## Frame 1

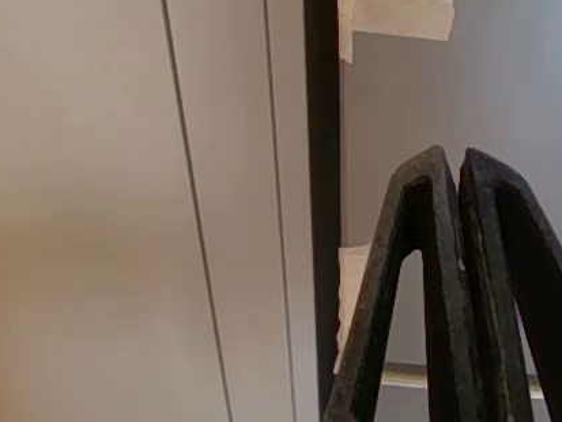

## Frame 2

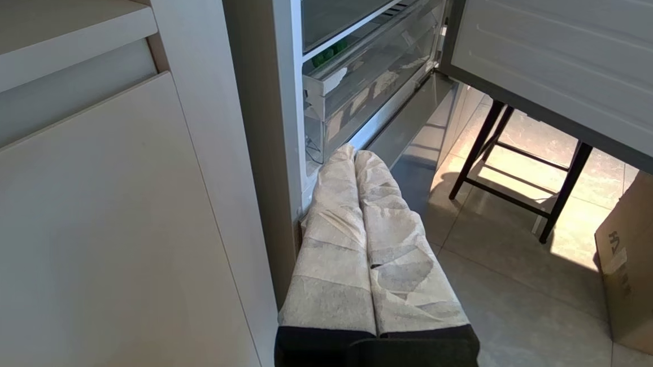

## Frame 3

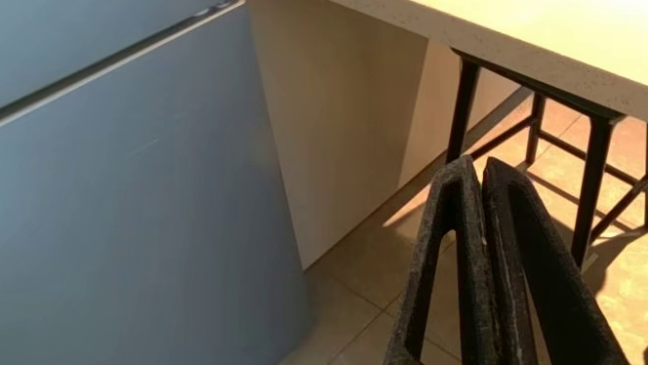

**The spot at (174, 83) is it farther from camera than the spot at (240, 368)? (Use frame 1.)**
no

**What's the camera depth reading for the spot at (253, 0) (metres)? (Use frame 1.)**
0.429 metres

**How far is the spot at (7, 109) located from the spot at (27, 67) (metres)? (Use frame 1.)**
0.034 metres

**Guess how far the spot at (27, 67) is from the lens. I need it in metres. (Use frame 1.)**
0.480 metres

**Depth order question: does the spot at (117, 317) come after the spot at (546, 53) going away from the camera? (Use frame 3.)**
yes

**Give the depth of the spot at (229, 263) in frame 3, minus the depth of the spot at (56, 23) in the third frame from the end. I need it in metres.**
0.608 metres

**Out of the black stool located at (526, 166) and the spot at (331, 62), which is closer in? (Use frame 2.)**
the spot at (331, 62)

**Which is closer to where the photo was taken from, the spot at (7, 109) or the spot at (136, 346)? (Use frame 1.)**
the spot at (7, 109)

